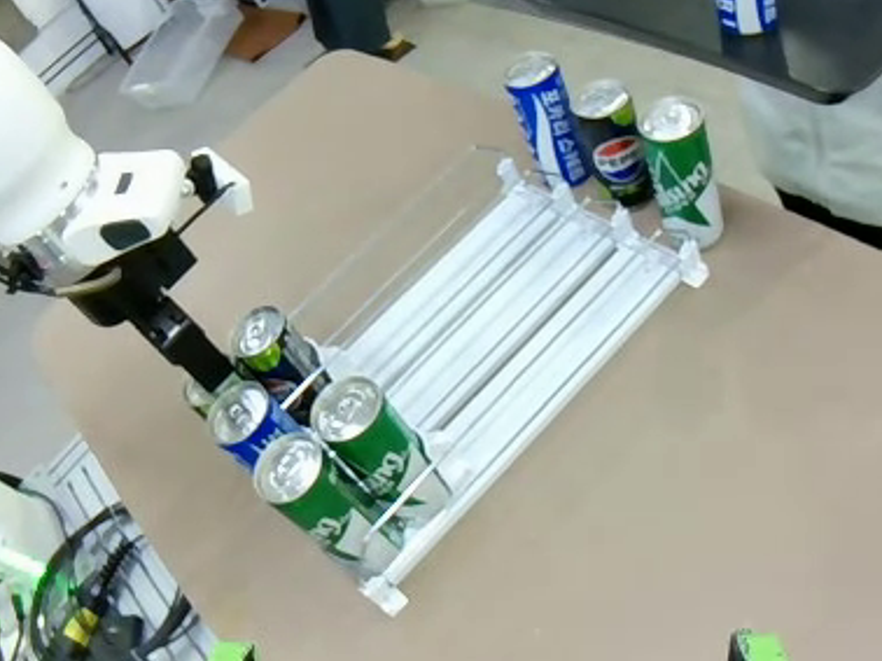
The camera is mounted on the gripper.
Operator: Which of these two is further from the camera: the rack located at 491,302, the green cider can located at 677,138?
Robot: The rack.
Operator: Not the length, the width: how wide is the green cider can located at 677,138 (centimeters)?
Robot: Approx. 4.7 centimeters.
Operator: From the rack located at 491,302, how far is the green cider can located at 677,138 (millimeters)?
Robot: Approx. 225 millimeters.
